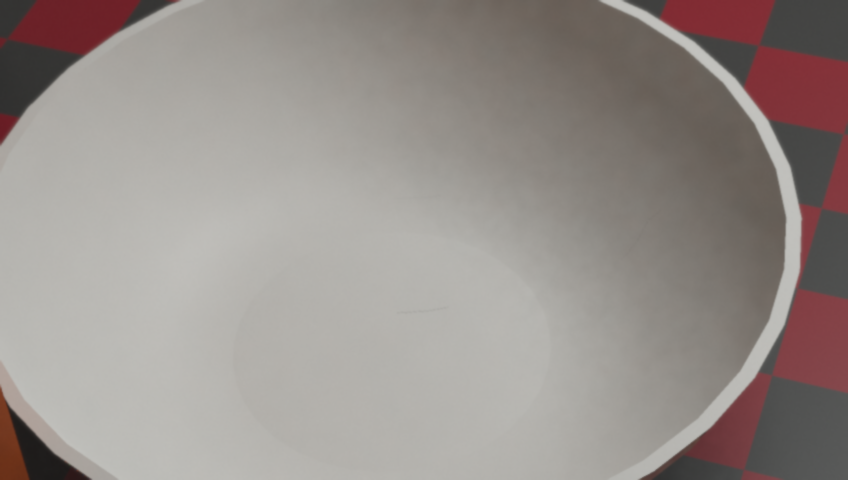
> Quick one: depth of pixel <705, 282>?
It's roughly 41.8 centimetres from the lens.
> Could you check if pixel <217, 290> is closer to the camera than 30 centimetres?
No
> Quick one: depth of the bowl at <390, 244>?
It's roughly 45.5 centimetres from the lens.
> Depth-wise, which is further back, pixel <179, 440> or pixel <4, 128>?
Pixel <4, 128> is farther.
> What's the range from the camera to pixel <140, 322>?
43.2 centimetres, roughly.
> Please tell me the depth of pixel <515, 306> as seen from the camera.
Approximately 44.0 centimetres.
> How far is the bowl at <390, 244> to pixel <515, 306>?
I'd say 3.5 centimetres.
